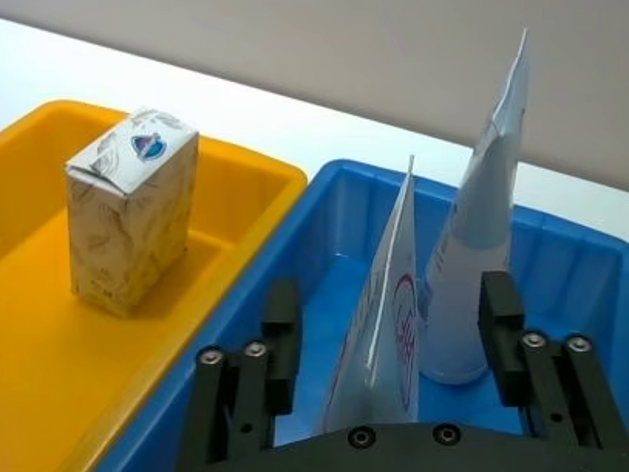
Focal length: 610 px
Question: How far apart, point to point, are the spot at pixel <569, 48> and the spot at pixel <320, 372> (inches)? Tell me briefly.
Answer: 11.3 inches

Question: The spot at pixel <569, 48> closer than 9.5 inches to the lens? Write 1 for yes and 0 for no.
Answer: 0

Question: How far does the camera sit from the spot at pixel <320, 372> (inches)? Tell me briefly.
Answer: Approximately 12.5 inches.

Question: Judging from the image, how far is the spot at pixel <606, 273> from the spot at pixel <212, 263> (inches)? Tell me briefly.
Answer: My estimate is 8.9 inches.

